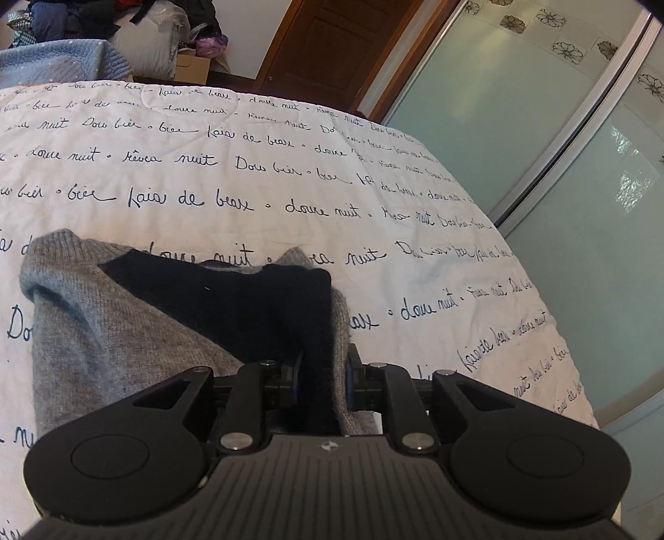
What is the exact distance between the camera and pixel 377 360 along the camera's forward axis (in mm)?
233

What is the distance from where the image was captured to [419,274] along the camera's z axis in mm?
316

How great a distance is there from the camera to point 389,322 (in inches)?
10.27

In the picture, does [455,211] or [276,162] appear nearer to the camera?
[276,162]

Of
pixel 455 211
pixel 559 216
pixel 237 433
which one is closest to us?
pixel 237 433

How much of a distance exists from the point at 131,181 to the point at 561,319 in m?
0.984

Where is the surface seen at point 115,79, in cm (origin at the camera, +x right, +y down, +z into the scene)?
(-54.1, -50.9, 52.5)

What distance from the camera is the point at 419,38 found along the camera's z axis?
1.040 m

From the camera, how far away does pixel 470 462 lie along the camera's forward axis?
0.051m

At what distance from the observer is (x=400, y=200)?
1.328 ft

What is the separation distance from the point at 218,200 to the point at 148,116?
0.184m

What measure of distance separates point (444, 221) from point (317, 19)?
2.123 m

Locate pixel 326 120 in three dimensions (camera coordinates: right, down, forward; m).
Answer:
(-0.003, -0.267, 0.474)

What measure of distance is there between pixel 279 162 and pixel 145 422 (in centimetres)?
33.2

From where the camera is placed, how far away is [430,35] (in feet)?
3.275

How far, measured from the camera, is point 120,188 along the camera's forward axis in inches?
8.79

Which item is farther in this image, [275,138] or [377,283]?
[275,138]

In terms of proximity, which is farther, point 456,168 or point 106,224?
point 456,168

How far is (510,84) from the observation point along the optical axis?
768 mm

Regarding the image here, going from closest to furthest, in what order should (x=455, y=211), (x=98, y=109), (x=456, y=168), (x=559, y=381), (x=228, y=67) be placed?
(x=98, y=109) < (x=559, y=381) < (x=455, y=211) < (x=456, y=168) < (x=228, y=67)

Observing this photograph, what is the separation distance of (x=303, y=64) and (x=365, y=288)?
2.301 meters

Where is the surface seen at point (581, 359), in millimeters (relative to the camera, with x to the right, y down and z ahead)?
(708, 223, 629)

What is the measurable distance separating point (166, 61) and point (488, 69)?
1.543m
